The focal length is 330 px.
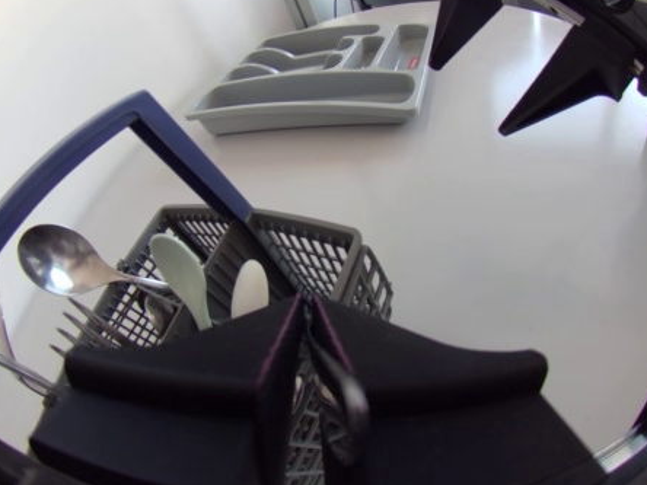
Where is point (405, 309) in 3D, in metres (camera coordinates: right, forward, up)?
(0.062, 0.240, -0.051)

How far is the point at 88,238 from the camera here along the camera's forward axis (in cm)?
46.6

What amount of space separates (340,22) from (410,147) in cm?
56.3

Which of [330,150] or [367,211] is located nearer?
[367,211]

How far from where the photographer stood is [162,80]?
0.648 metres

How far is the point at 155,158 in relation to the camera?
1.780 ft

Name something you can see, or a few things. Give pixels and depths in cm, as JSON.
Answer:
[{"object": "upright spoon", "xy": [57, 258], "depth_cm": 14.8}, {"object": "basket", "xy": [289, 255], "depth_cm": 19.0}]

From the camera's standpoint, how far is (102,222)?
0.476 meters

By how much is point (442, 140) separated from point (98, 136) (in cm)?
32.4

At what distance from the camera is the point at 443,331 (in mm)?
220

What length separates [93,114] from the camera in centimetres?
51.6

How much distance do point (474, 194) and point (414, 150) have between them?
0.089 m

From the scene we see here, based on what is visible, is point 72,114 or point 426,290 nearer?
point 426,290

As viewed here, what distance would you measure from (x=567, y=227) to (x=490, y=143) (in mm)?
127

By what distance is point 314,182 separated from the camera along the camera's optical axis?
0.354 m

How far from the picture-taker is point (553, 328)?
0.189 m

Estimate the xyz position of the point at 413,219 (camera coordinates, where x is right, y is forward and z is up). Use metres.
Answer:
(0.079, 0.284, 0.020)

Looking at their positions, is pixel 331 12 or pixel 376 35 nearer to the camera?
pixel 376 35
